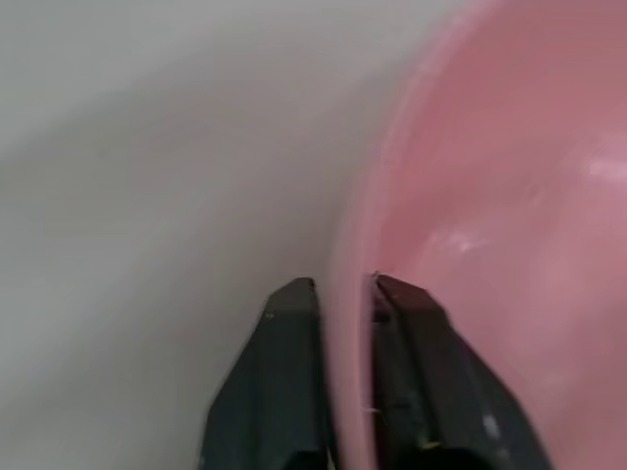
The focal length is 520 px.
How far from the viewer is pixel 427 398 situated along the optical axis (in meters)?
0.064

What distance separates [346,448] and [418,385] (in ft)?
0.040

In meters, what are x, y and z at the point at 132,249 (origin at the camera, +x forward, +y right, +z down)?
(0.112, -0.040, 0.003)

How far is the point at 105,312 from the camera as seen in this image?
106mm

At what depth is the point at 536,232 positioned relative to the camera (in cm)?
12.7

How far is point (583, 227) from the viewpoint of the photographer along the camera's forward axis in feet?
0.433

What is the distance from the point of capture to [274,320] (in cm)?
7.2

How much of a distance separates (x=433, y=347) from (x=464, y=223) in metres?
0.056

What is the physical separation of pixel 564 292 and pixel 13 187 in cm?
13.1

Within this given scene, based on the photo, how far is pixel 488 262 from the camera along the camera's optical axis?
12.2 centimetres

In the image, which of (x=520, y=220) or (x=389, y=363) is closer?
(x=389, y=363)

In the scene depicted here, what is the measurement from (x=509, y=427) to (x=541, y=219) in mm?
78

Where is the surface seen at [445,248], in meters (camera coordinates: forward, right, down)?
(0.117, 0.029, 0.003)

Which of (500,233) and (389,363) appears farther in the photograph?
(500,233)

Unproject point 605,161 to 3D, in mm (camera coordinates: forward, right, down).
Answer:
(133, 74, -19)

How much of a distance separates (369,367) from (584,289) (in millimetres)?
85

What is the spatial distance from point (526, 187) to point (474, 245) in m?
0.021

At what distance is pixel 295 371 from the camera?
6.5 centimetres

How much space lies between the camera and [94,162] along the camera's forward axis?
0.116 meters

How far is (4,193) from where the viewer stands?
4.23 inches
